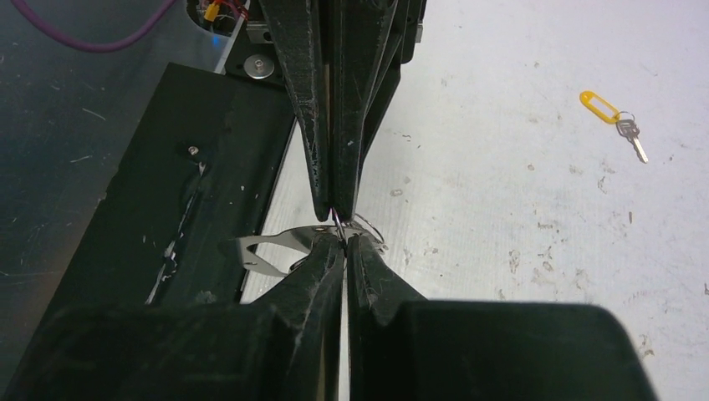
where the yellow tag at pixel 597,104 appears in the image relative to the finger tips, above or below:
Above.
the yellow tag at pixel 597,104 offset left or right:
28 centimeters to the right.
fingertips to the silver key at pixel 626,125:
41 centimeters.
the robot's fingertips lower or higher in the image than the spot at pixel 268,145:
Lower.
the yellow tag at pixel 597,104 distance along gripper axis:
26 centimeters.
